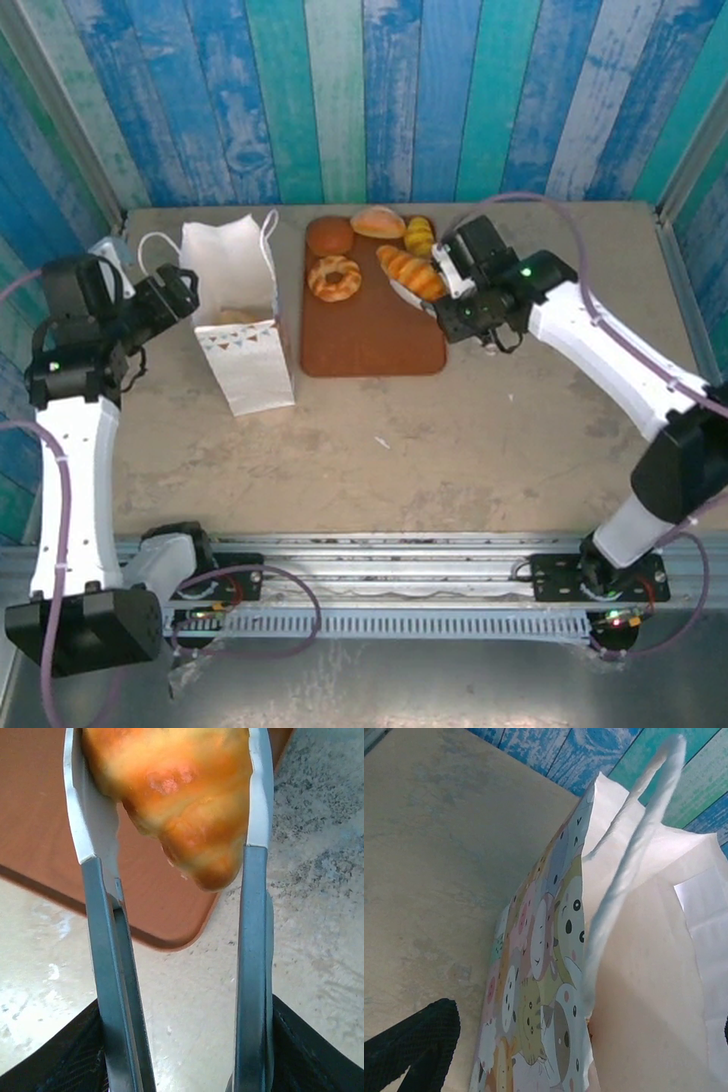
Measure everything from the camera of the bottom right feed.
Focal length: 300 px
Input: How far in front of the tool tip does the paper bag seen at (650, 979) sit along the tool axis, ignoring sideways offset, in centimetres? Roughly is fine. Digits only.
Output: 15
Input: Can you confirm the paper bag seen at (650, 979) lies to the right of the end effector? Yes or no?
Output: yes
